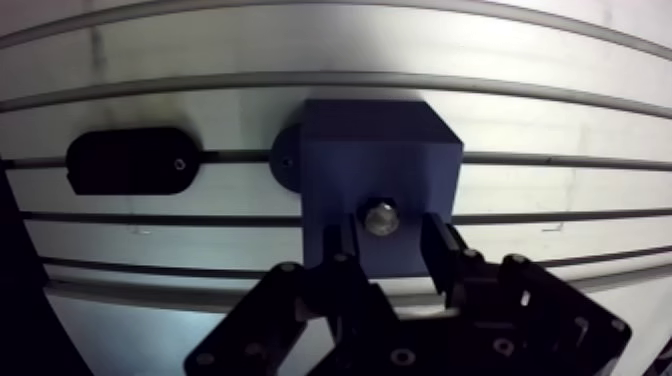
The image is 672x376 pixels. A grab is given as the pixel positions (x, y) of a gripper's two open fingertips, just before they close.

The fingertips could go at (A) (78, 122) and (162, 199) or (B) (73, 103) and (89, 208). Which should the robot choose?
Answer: B

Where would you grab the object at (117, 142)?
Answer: [[97, 106], [142, 211]]

